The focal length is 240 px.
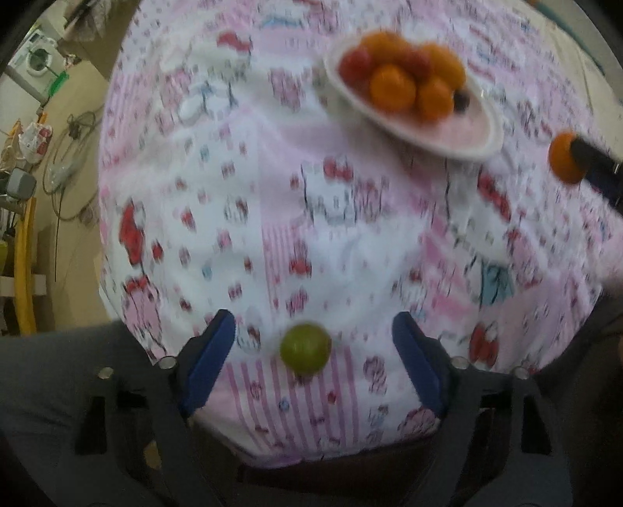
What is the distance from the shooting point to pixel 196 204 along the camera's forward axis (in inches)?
5.85

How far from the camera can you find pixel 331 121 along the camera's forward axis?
0.176 metres

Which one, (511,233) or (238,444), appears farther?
(511,233)

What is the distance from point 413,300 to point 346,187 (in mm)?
95

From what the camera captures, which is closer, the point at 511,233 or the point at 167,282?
the point at 167,282

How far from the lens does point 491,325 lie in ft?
0.496

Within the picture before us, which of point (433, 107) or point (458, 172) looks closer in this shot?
point (433, 107)

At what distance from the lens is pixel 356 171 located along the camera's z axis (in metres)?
0.177

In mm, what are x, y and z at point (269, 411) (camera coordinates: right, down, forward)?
(-29, 108, 133)

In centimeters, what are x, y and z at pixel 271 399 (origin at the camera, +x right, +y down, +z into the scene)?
(-2.7, 9.8, 13.5)

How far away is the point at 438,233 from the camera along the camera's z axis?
0.175 metres

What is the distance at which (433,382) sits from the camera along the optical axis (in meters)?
0.063

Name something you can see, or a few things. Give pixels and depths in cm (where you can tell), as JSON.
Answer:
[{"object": "small green fruit", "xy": [306, 348], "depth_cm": 12.5}, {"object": "held mandarin", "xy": [565, 158]}, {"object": "plate", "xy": [483, 133], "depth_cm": 17.9}]

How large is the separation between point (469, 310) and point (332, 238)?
0.122 meters

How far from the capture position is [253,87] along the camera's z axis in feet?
0.553

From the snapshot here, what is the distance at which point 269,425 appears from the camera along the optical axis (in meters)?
0.134

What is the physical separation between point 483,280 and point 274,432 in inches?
7.93

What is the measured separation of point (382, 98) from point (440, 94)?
56 millimetres
